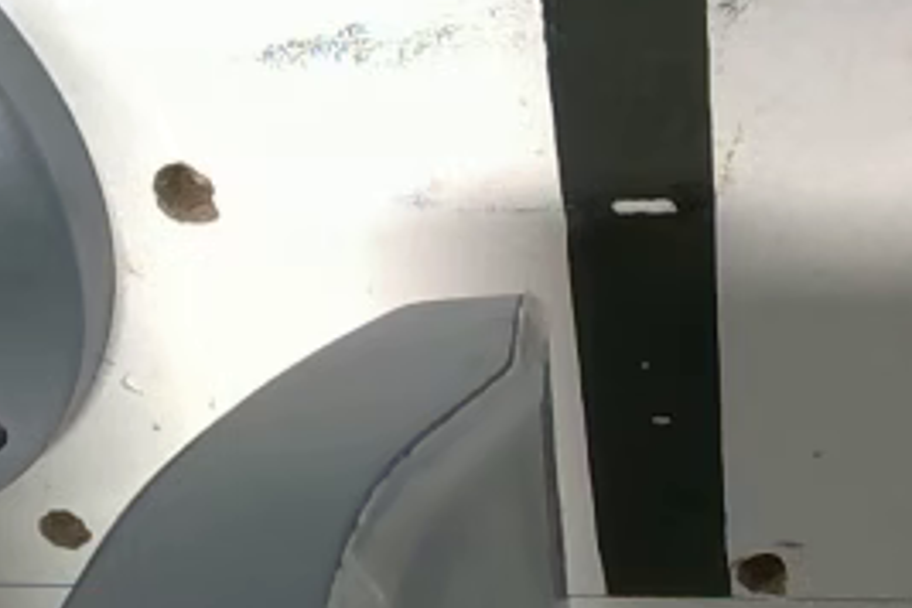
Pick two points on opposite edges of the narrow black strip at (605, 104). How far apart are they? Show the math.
Real size ≈ 2.0 cm
Endpoints: (551, 108), (707, 97)
Apparent size = √((707 − 551)² + (108 − 97)²) = 156 px
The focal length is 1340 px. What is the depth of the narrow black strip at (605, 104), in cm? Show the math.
Depth = focal length × real size ÷ apparent size = 1340 × 2.0 ÷ 156 = 17.2 cm
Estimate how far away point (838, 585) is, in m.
0.209
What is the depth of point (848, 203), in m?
0.172
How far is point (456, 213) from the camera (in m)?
0.181
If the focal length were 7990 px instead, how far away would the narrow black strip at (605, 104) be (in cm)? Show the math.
Depth = focal length × real size ÷ apparent size = 7990 × 2.0 ÷ 156 = 102.4 cm
